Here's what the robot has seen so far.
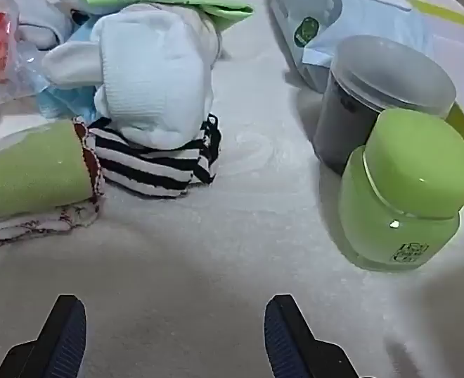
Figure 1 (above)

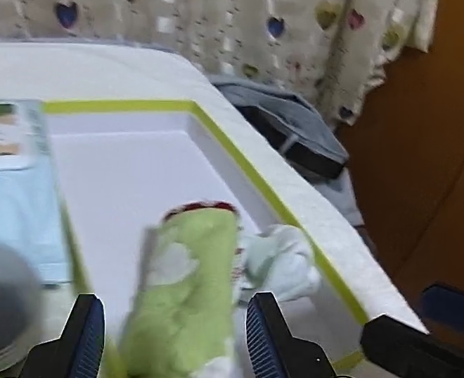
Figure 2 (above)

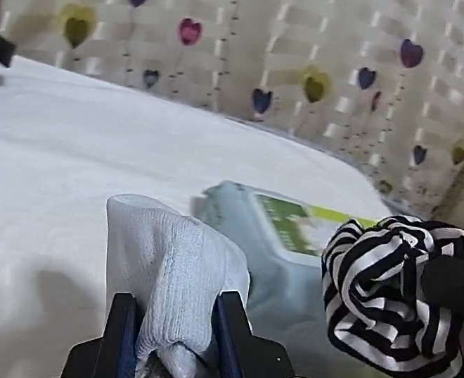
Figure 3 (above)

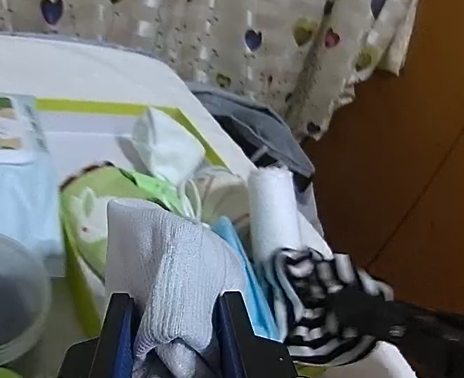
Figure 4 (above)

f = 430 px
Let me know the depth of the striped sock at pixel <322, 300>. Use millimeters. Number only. 214
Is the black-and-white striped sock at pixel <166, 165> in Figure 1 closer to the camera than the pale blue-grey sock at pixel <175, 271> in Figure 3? No.
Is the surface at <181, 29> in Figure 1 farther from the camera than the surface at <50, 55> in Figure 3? No.
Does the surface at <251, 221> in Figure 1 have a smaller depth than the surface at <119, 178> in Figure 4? Yes.
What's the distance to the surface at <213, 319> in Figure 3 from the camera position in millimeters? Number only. 108
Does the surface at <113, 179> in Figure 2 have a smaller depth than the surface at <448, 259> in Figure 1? No.
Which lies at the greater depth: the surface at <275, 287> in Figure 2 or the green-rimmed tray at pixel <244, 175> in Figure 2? green-rimmed tray at pixel <244, 175> in Figure 2
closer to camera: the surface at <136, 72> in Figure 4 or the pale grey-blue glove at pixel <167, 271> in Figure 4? pale grey-blue glove at pixel <167, 271> in Figure 4
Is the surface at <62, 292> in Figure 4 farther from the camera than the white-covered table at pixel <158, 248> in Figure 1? Yes.
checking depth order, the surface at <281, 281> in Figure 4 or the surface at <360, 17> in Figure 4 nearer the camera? surface at <281, 281> in Figure 4
